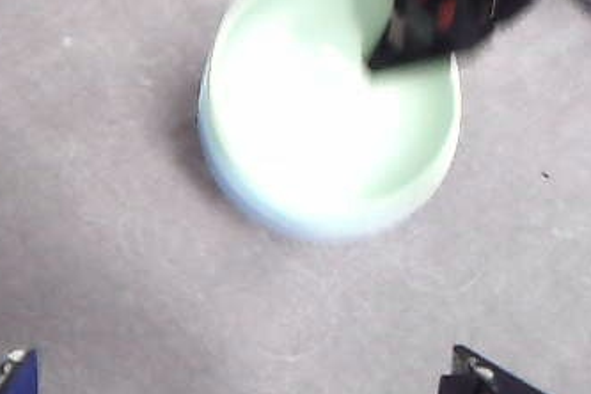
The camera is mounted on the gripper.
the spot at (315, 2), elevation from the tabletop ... 4.2 inches
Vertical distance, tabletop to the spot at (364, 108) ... 3.2 inches
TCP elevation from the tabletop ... 12.1 inches
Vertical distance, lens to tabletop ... 17.2 inches
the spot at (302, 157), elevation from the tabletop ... 3.0 inches
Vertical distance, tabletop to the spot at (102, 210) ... 0.0 inches
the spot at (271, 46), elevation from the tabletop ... 3.6 inches
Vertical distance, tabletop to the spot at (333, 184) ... 3.0 inches
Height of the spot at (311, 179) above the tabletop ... 3.0 inches
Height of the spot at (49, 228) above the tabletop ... 0.0 inches
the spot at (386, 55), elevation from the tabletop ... 4.0 inches
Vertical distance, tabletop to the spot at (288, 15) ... 4.0 inches
